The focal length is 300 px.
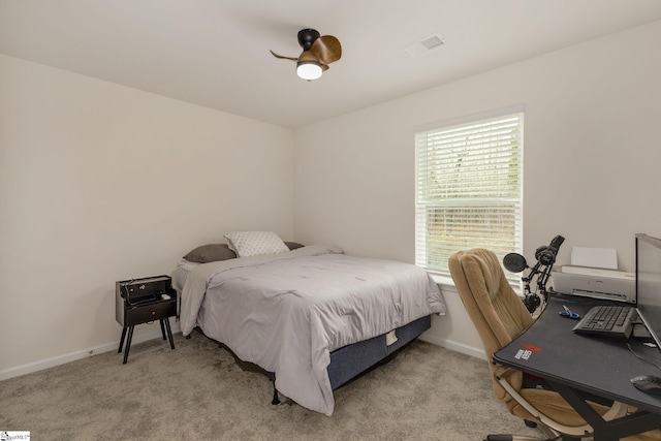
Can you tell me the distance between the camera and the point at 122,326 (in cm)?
286

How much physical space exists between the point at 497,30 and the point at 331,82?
54.4 inches

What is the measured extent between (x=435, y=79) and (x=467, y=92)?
1.03 feet

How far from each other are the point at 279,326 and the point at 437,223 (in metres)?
1.93

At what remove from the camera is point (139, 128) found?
3053 mm

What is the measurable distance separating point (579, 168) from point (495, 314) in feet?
5.42

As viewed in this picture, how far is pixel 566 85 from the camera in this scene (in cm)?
229

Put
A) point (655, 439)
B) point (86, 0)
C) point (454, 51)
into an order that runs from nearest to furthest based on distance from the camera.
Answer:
point (655, 439), point (86, 0), point (454, 51)

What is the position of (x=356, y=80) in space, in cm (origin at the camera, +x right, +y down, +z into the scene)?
(24, -130, 281)

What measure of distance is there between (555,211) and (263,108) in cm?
308

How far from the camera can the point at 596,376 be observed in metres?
1.00

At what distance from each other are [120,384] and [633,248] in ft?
12.3

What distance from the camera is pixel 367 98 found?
3.26 metres

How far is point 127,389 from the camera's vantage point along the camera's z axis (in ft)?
7.22

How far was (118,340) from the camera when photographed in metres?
2.91

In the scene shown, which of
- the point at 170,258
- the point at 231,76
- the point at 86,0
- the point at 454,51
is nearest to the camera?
the point at 86,0

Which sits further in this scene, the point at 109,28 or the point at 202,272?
the point at 202,272

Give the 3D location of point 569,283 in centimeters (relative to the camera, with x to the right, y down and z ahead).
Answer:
(149, 39, 189)

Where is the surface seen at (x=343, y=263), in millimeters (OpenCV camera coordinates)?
(128, 429, 2996)

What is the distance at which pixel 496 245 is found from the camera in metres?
2.68

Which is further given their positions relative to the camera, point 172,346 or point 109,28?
point 172,346

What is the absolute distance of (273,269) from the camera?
2.72 meters

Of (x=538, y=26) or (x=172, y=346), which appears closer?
(x=538, y=26)
